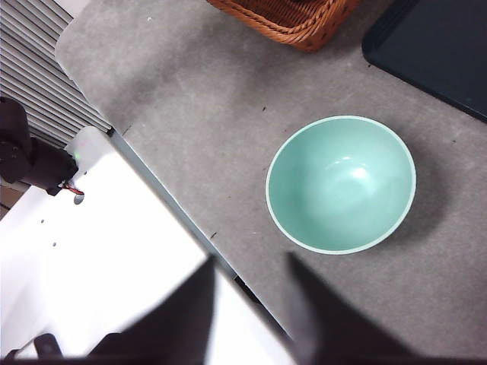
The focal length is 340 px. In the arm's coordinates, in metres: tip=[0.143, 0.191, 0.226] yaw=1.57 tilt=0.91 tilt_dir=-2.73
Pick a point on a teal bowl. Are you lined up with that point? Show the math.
Teal bowl: at (340, 182)
Going straight down, the gripper lands at: (357, 310)
Offset right in the picture ≈ 0.000 m
Offset up in the picture ≈ 0.116 m
Picture right, in the arm's axes = (cos(yaw), sin(yaw)) = (cos(1.57), sin(1.57)) = (0.001, 1.000)
Picture up, in the arm's axes = (-sin(yaw), cos(yaw)) = (-1.000, 0.001)
Move = offset right · picture right + offset up · picture up = 0.000 · (0.001, 1.000) + 0.116 · (-1.000, 0.001) = (-0.116, 0.000) m
New position = tip + move = (0.143, 0.191) + (-0.116, 0.000) = (0.027, 0.191) m
Distance to move = √((-0.116)² + 0.000²) = 0.116 m
Lined up (within 0.02 m)? 0.116 ≥ 0.02, so no
